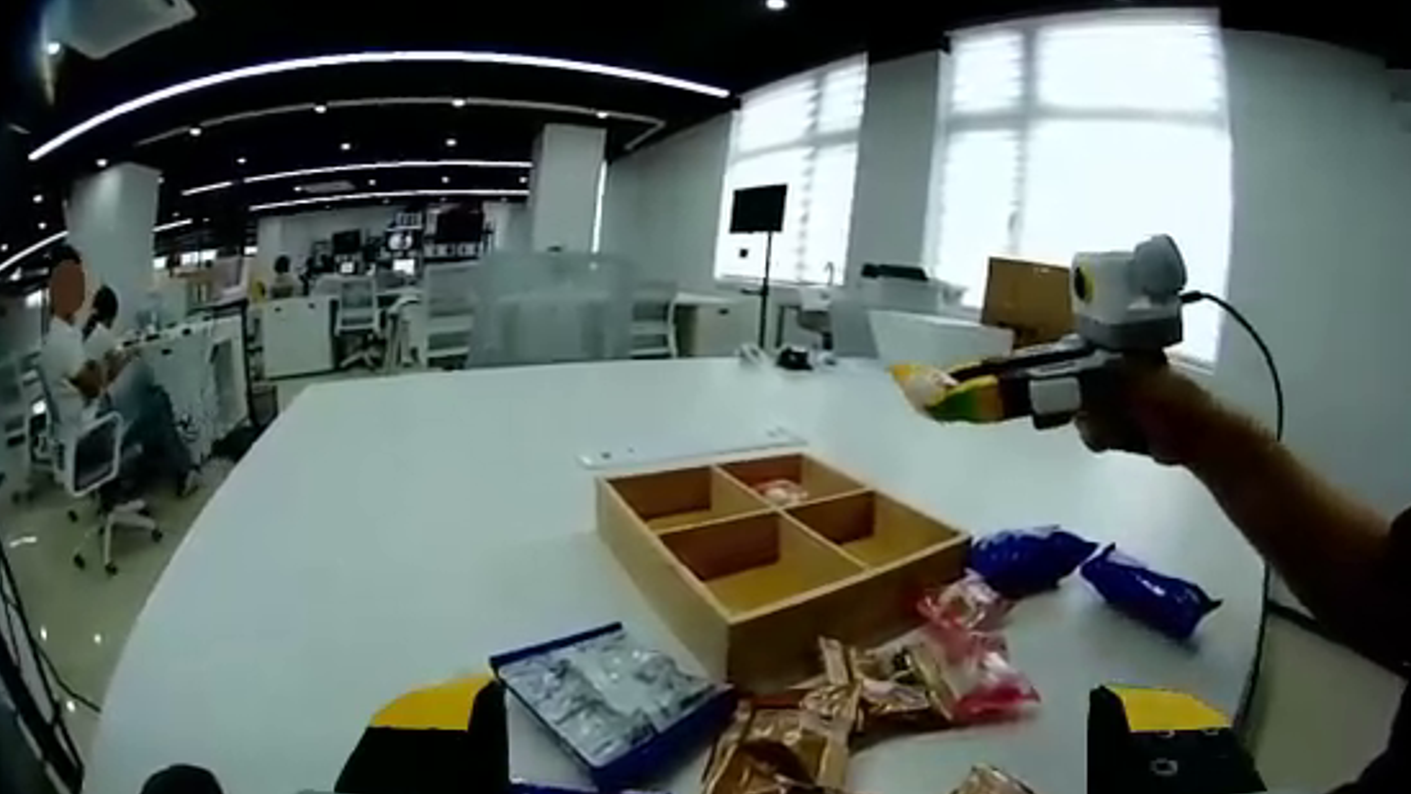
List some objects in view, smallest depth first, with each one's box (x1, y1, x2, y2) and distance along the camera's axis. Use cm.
- brown snack packet: [707, 686, 858, 789]; 21.2 cm
- brown snack packet: [820, 637, 951, 745]; 25.5 cm
- dark blue snack packet: [1082, 545, 1221, 640]; 31.9 cm
- wooden compartment box: [596, 455, 969, 689]; 36.3 cm
- dark blue snack packet: [969, 527, 1097, 599]; 37.2 cm
- cardboard box: [982, 257, 1074, 347]; 165.9 cm
- office chair: [411, 262, 481, 367]; 255.2 cm
- office chair: [630, 280, 676, 357]; 331.8 cm
- black monitor: [730, 185, 789, 234]; 367.2 cm
- office chair: [334, 275, 380, 370]; 374.6 cm

